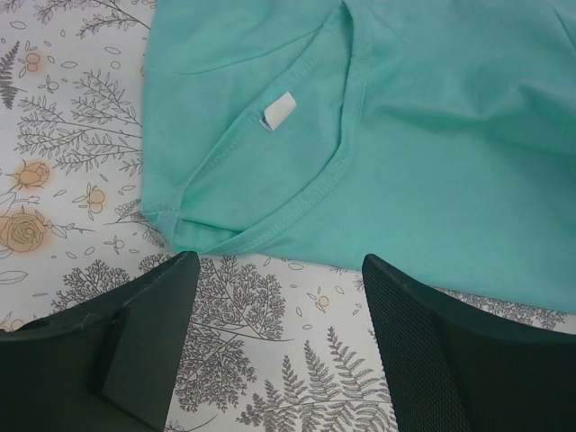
What's the distance to the white label seen at (279, 112) from the camera position in centimeters? Round it. 26
Which one is farther, camera-wise: the collar seen at (270, 229) or the spot at (509, 323)? collar seen at (270, 229)
How far does the spot at (348, 338) lie from the point of view of this shot in centimeters? Round it. 25
